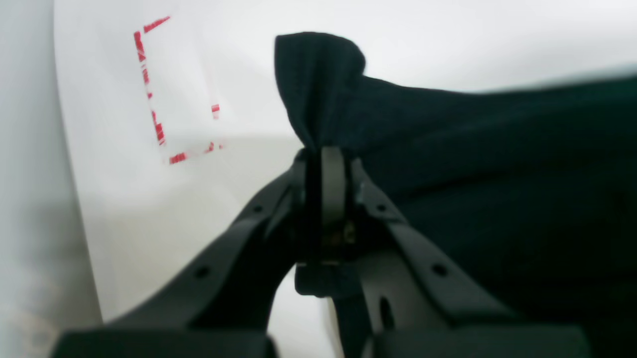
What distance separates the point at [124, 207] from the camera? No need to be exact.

0.31 m

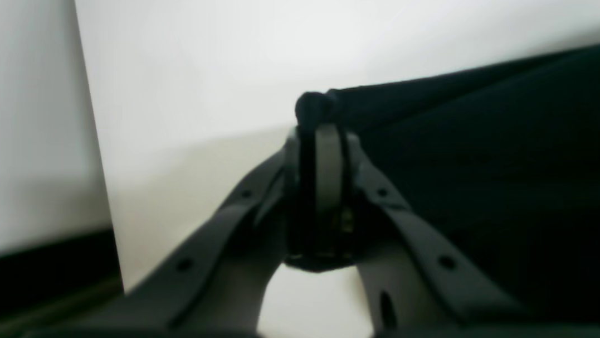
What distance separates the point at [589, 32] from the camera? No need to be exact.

0.16 m

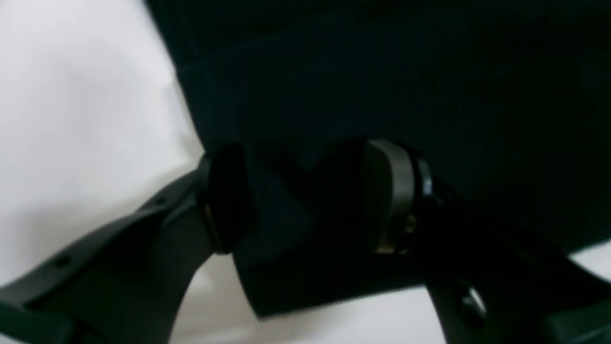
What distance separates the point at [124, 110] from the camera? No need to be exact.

0.13 m

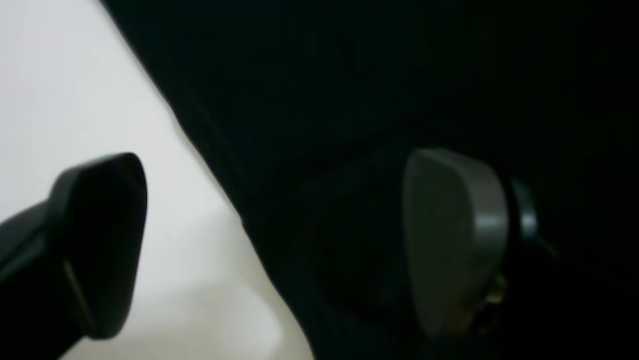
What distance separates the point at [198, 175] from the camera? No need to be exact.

0.22 m

